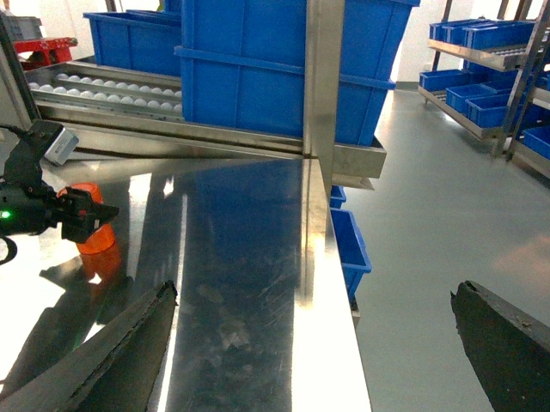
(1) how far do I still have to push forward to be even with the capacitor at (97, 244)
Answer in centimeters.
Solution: 28.9 centimeters
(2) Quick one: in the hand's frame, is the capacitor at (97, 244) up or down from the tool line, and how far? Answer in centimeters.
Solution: down 19.1 centimeters
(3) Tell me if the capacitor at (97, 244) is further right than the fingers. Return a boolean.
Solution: false
